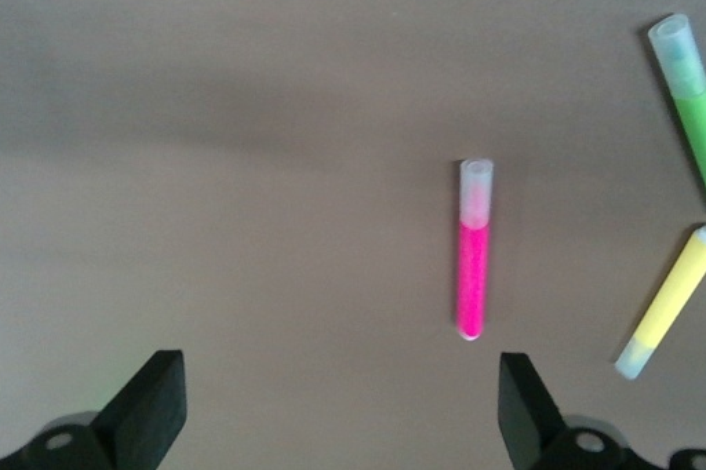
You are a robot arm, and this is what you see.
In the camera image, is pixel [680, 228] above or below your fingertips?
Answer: In the camera image, pixel [680, 228] is above the fingertips.
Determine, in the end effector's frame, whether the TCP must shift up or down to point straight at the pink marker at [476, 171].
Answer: You'd move up.
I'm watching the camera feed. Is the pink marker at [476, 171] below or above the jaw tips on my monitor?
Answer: In the camera image, the pink marker at [476, 171] is above the jaw tips.
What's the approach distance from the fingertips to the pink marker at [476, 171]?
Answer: Roughly 105 mm.
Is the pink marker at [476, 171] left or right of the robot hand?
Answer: It's right for the pink marker at [476, 171].
